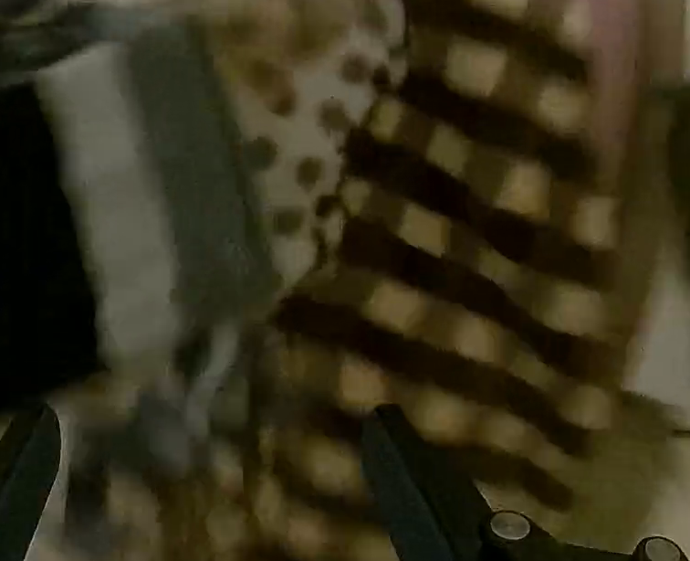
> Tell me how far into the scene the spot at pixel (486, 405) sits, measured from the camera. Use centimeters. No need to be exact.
15cm.
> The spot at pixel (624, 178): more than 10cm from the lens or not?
Yes.
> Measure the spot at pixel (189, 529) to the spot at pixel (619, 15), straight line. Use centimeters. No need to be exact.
20cm.
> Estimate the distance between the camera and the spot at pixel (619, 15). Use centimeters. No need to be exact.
14cm.
